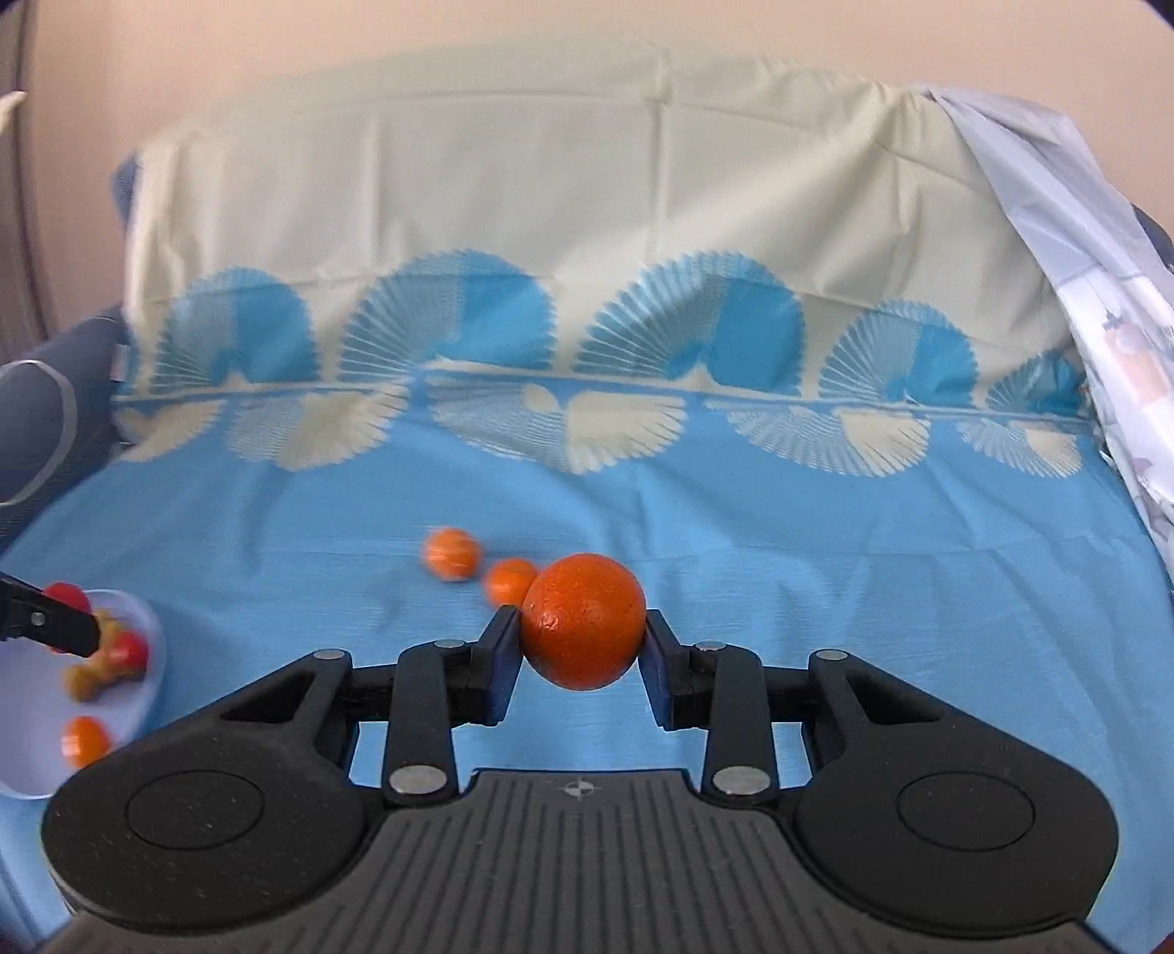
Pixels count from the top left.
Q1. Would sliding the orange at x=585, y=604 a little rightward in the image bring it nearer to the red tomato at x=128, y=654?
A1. No

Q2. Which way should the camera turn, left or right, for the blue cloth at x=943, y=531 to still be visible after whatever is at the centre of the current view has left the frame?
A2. Right

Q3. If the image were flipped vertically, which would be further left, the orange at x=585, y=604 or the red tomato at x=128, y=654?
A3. The red tomato

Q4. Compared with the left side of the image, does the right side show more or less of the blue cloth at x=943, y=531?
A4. More

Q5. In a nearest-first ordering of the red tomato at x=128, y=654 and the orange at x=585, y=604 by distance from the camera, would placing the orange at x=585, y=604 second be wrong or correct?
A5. Wrong

